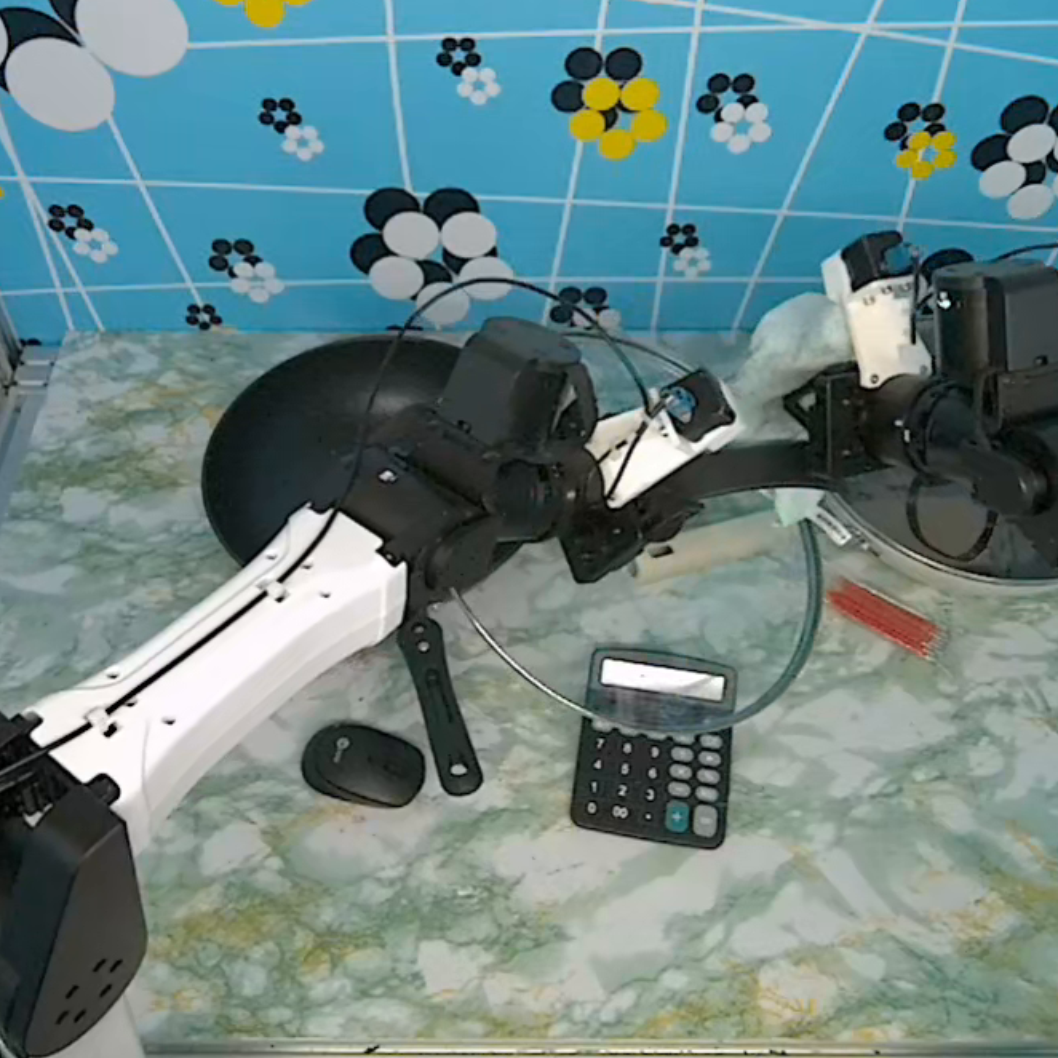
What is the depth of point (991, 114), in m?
1.053
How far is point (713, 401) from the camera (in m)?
0.656
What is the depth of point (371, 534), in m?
0.569
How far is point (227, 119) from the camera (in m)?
1.061
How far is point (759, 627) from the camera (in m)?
1.030
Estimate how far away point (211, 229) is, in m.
1.157
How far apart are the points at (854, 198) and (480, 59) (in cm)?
38.7
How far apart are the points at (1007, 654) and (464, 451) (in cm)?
62.1
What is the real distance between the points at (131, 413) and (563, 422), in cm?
61.0
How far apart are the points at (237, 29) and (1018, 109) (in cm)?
68.9
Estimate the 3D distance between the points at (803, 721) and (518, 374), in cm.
51.5
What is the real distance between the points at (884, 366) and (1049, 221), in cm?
52.9
